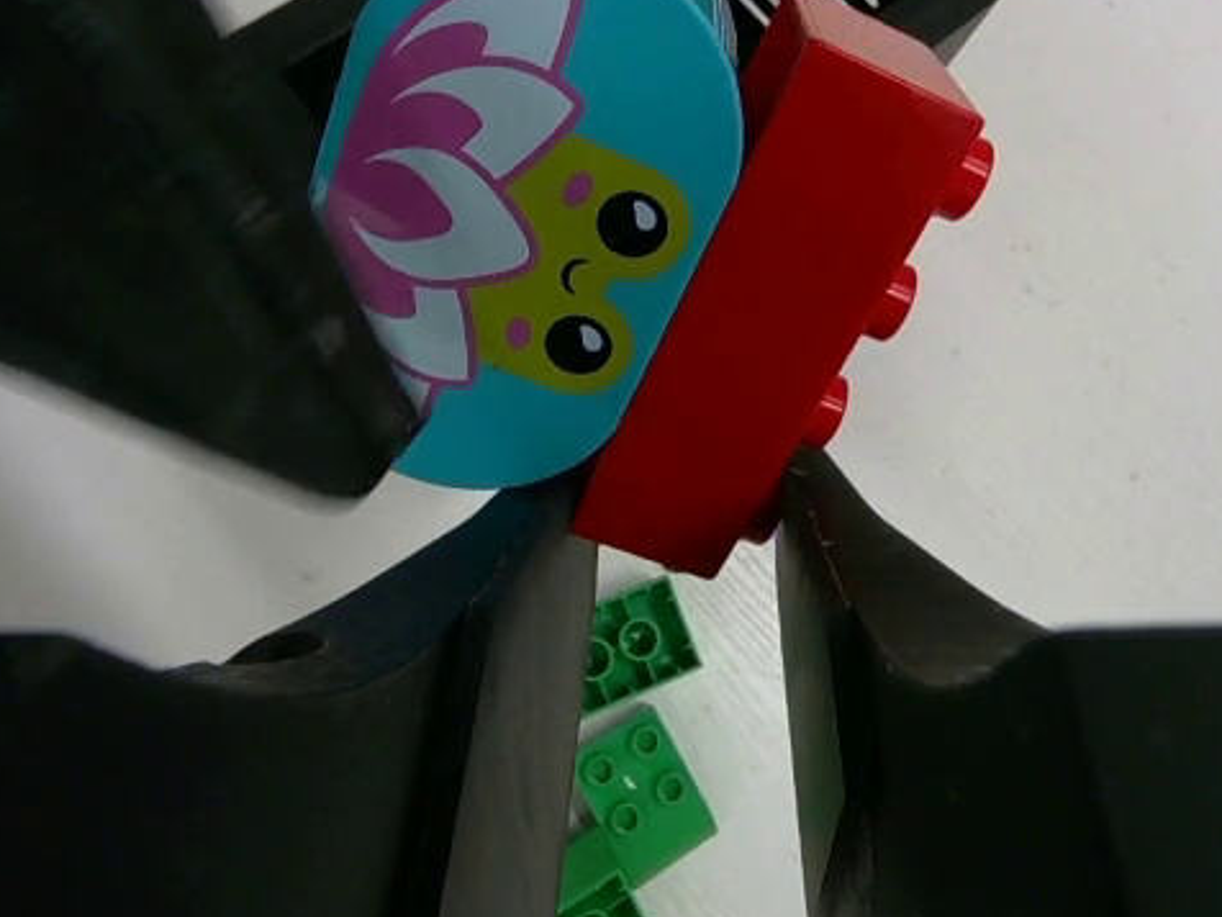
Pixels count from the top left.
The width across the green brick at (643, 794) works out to 3 cm.
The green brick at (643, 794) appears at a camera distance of 31 cm.
